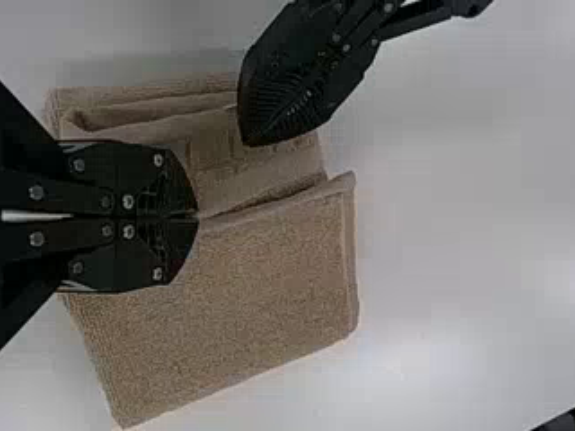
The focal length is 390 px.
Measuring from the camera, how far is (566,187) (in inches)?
16.59

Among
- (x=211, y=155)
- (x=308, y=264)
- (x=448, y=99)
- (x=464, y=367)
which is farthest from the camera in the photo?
(x=464, y=367)

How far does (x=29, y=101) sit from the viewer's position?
254 millimetres

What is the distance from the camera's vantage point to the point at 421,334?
37.9cm

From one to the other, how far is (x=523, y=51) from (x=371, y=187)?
0.226 m

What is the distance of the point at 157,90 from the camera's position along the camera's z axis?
26.6cm

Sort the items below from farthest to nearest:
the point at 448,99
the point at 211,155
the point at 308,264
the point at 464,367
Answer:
1. the point at 464,367
2. the point at 448,99
3. the point at 308,264
4. the point at 211,155

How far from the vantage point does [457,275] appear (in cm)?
38.4

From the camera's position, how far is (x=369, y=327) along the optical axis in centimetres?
35.9

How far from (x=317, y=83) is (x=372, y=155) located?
0.136 m

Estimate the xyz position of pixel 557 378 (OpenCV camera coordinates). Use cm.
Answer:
(34.3, 20.7, 46.0)

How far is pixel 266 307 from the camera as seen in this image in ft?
0.961

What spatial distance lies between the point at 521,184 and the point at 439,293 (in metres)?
0.153

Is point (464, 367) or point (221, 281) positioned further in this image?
point (464, 367)

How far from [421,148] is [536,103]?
6.27 inches

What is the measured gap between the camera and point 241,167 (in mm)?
272

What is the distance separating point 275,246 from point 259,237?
0.047ft

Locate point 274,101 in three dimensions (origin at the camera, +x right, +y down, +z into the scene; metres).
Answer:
(-0.007, -0.064, 0.219)

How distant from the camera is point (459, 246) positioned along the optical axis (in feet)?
1.247

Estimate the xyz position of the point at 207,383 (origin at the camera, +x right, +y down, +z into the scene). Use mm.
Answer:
(-56, 120, 286)

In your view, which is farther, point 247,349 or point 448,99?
point 448,99

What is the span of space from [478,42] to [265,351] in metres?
0.341

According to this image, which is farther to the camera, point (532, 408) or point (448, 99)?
point (532, 408)
